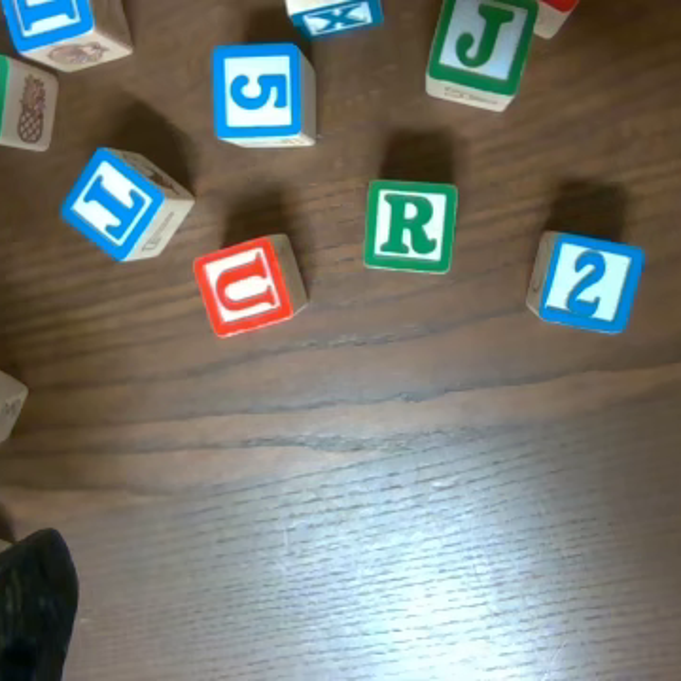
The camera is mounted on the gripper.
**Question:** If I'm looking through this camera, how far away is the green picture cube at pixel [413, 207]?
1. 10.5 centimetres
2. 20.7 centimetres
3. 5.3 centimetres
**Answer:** 2

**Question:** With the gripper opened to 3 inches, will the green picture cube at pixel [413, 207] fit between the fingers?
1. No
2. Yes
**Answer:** 2

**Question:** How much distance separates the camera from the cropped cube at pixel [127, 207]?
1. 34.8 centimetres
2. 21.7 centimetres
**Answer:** 2

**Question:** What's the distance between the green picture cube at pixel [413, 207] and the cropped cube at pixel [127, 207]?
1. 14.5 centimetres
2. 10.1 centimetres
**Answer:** 2

